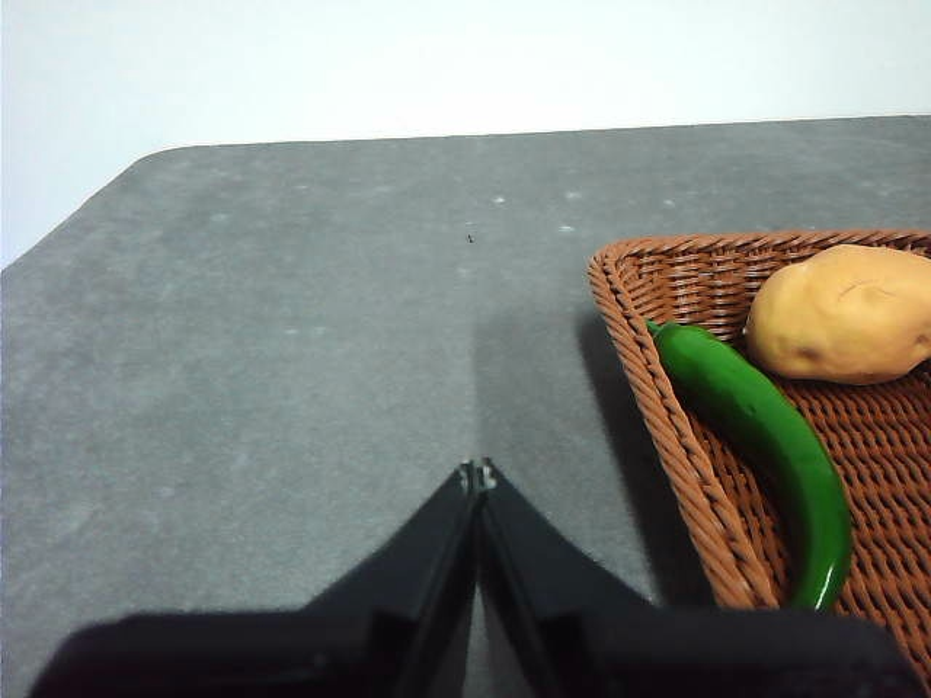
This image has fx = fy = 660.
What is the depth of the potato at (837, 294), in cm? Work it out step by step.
Real span ≈ 6.3 cm
Opposite edges: (837, 246), (837, 381)
Span in the image = 381 - 246 = 135 px
Distance from the camera = focal length * real span / span in the image = 660 * 6.3 / 135 = 30.8 cm
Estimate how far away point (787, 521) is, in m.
0.246
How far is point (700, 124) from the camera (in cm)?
74.1
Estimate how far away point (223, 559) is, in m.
0.260
